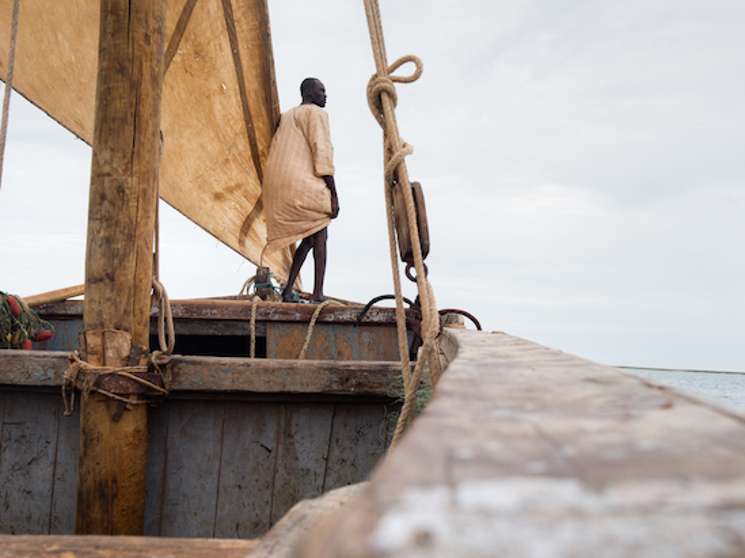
Prompt: Find the distance between the rope knot at pixel (390, 86) and the thick hanging rope at pixel (311, 329).
Response: They're about 1.88 m apart.

Prompt: What's the depth of the point at (244, 52) in this frame?
Response: Looks like 5.92 m.

Prompt: From where this photo was taken, how far away is the thick hanging rope at pixel (311, 329)?
Response: 4.08 m.

Prompt: What's the depth of the rope knot at pixel (390, 86) in this frame?
Response: About 2.60 m.

Prompt: Verify: the point at (506, 517) has smaller depth from the camera than the point at (174, 500).
Response: Yes

Prompt: Q: distance between the point at (244, 52) and the point at (174, 500)?
Response: About 4.56 m, straight-line.

Prompt: Determine whether the point at (217, 67) is positioned at a distance of less than 10 m from the camera.
Response: Yes

